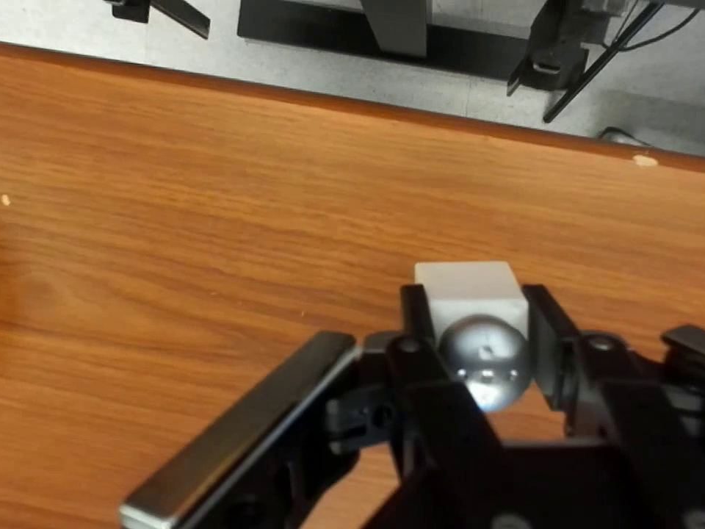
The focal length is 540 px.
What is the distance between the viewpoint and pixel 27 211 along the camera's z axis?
309 mm

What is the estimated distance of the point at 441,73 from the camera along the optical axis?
0.93 meters

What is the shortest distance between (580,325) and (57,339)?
0.29 m

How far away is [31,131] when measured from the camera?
300mm

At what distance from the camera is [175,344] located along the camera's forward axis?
0.31m

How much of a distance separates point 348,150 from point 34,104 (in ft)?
0.55

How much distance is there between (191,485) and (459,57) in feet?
3.01

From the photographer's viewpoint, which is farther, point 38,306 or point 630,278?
point 38,306

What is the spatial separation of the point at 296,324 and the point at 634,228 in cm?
18.4

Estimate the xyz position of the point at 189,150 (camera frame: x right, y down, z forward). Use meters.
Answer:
(-0.086, -0.060, 0.290)

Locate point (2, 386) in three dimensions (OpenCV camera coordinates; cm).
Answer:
(-20.4, 7.2, 32.9)

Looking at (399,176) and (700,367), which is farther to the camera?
(399,176)

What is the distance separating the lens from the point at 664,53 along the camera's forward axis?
0.89 meters

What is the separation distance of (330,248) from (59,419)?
0.631ft

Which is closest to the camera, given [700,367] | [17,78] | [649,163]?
[700,367]

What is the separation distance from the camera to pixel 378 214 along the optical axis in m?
0.28

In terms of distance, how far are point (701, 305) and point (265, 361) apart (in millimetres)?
234

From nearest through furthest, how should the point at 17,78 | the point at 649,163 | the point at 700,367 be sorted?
1. the point at 700,367
2. the point at 649,163
3. the point at 17,78

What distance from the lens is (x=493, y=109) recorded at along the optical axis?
36.67 inches

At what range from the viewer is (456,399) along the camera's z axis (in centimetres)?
9.8

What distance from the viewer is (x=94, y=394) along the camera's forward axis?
32.2 cm

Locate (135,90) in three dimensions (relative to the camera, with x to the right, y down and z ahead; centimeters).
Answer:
(-11.2, -9.1, 28.8)

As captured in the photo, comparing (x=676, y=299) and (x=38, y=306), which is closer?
(x=676, y=299)
